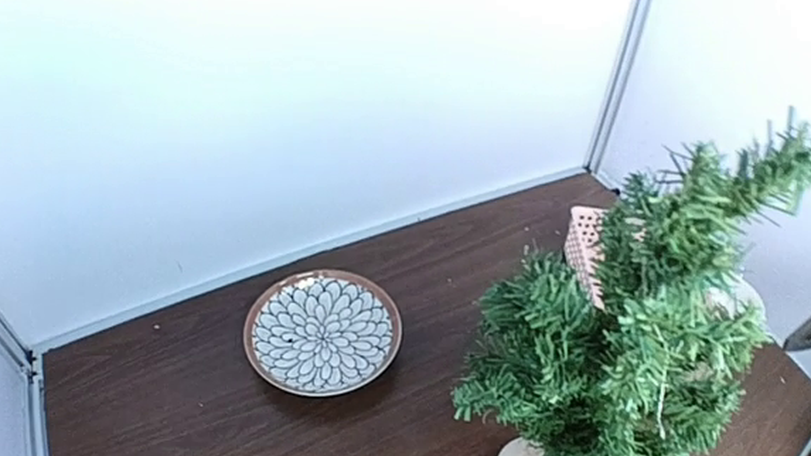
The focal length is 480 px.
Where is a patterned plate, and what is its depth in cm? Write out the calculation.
Location: (323, 332)
Edges: (244, 333), (401, 333)
Size in the image = 401 - 244 = 157 px
True size ~ 20.7 cm
Depth = focal length * true size / size in the image = 480 * 20.7 / 157 = 63.3 cm
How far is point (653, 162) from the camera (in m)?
0.898
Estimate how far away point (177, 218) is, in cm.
61.5
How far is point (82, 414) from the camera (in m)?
0.514
